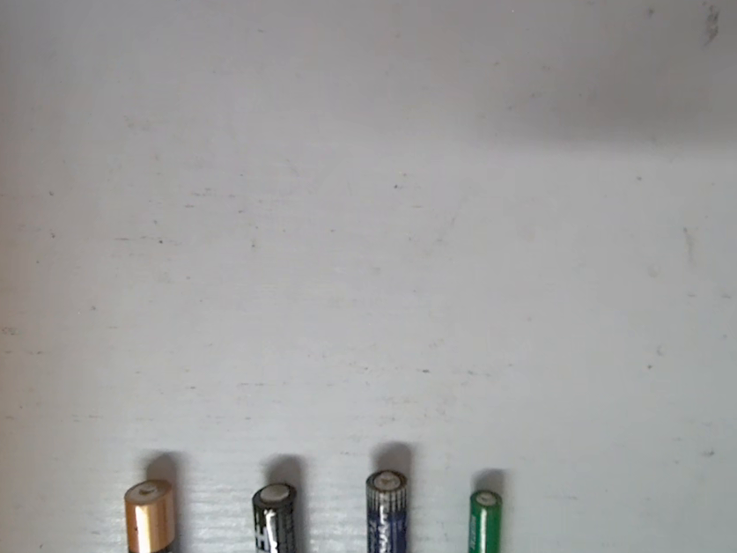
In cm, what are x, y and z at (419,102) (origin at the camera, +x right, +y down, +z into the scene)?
(1.5, -4.7, 17.0)

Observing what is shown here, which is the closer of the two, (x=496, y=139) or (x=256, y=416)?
(x=496, y=139)

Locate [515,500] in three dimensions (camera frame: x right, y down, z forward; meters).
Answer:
(0.048, 0.067, 0.189)

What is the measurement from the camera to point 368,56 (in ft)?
0.555

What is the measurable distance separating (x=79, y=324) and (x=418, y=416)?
0.109 m

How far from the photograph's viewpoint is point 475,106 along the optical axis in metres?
0.169

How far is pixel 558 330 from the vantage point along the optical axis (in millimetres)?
178

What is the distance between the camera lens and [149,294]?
18.7 cm

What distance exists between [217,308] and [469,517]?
100 millimetres

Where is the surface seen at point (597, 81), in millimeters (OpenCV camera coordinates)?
(66, -52, 165)

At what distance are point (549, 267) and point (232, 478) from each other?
0.389ft

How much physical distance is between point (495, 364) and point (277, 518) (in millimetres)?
80

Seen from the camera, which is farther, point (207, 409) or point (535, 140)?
point (207, 409)

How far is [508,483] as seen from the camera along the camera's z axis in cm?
18.8

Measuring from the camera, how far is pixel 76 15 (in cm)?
17.4

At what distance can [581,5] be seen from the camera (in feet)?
0.530

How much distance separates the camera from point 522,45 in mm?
165

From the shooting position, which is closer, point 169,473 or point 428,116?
point 428,116

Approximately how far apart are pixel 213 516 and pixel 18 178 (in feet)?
0.379

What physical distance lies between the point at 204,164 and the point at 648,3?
0.438ft

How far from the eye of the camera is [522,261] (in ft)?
0.576
